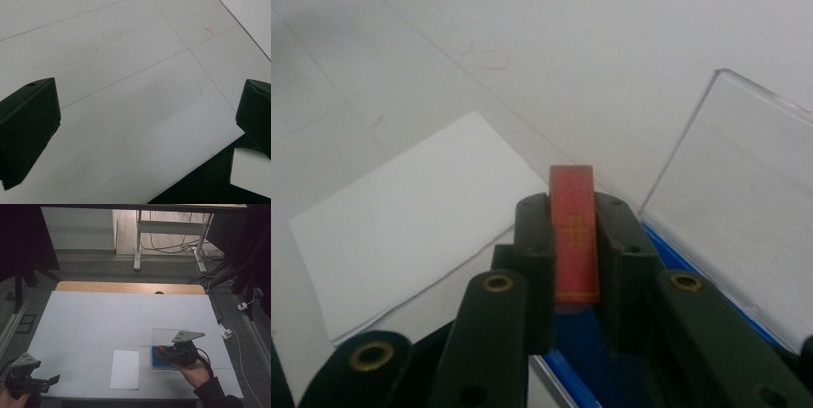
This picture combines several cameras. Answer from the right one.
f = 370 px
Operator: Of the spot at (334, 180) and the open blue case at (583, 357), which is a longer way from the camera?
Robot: The farther one is the spot at (334, 180).
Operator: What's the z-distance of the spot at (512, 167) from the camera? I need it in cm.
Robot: That's 24.1 cm.
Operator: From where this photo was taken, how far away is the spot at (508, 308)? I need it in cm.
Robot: Maybe 6.4 cm.
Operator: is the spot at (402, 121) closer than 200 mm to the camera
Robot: No
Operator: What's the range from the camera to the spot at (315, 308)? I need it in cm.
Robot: Around 20.4 cm.
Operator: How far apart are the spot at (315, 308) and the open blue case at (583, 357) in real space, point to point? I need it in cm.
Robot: roughly 15.2 cm
